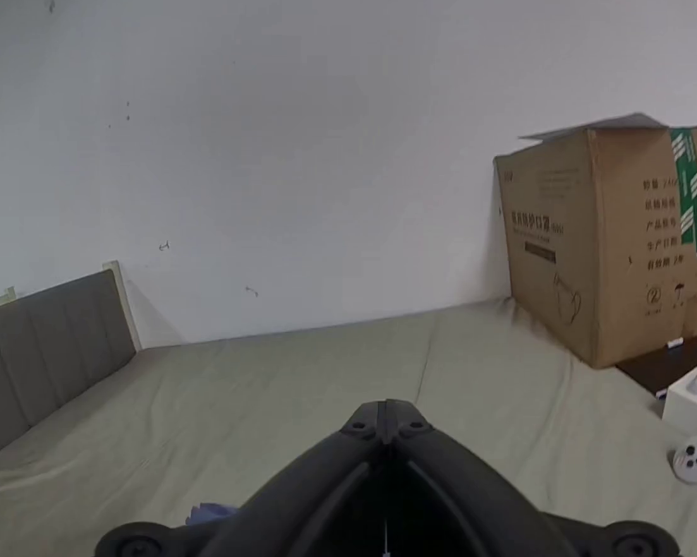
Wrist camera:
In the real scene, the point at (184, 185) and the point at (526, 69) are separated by 1.335 m, point to point.
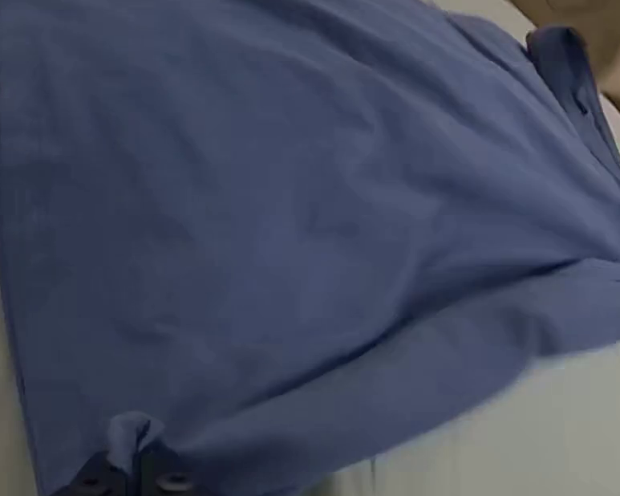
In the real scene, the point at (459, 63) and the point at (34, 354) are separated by 0.413 m, point to point.
